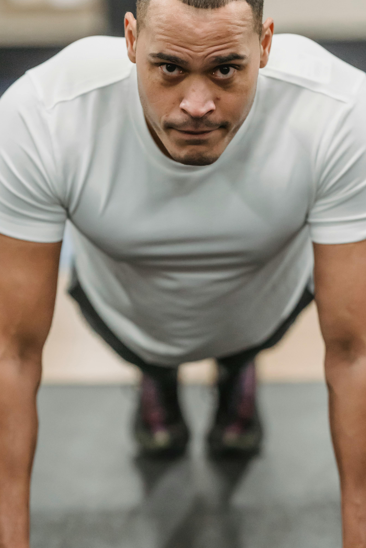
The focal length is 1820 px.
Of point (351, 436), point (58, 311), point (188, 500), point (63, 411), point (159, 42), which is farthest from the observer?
point (58, 311)

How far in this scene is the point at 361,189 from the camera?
226 cm

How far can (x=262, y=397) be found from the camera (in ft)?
14.1

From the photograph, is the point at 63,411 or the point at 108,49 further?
the point at 63,411

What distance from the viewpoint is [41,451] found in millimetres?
3761

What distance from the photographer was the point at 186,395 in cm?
434

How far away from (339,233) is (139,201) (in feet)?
0.87

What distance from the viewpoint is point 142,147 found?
7.68 ft

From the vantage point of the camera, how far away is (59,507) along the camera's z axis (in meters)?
3.36

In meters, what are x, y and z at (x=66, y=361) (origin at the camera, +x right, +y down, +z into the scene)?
(-0.30, 0.23, 4.73)

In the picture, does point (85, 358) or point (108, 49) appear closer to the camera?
point (108, 49)

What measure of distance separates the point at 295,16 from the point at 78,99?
12.9m

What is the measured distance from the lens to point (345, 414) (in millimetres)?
2387

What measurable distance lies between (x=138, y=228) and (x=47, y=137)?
0.65 feet

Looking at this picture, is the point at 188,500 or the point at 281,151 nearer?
the point at 281,151

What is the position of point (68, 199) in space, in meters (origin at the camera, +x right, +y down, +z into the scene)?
(-0.15, -0.10, 2.36)

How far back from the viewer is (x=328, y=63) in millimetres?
2387

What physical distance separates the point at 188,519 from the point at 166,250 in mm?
947

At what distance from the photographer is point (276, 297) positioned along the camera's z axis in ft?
9.73

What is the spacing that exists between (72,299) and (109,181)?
955 mm

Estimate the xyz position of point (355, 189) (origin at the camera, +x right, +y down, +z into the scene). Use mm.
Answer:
(214, -105, 2264)

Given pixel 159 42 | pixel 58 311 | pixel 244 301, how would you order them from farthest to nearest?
pixel 58 311 → pixel 244 301 → pixel 159 42

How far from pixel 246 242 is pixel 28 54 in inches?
497
